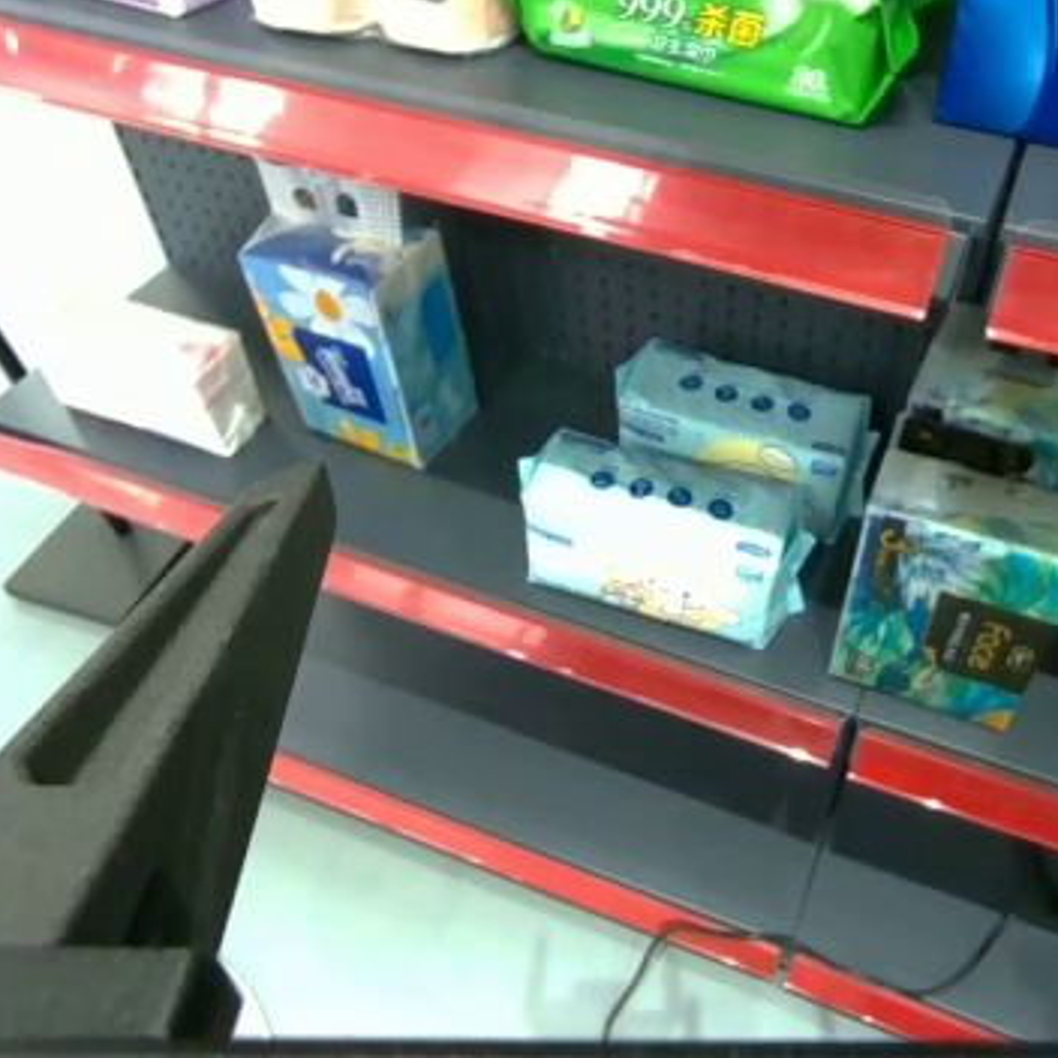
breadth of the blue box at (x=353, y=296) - 159 mm
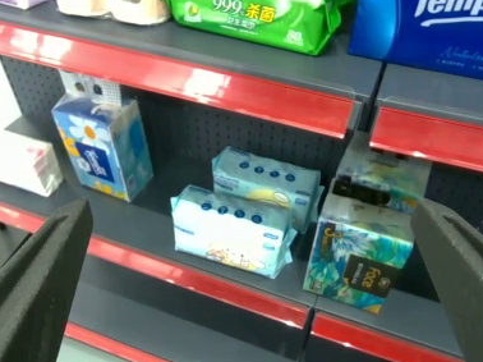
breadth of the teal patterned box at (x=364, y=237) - 128 mm
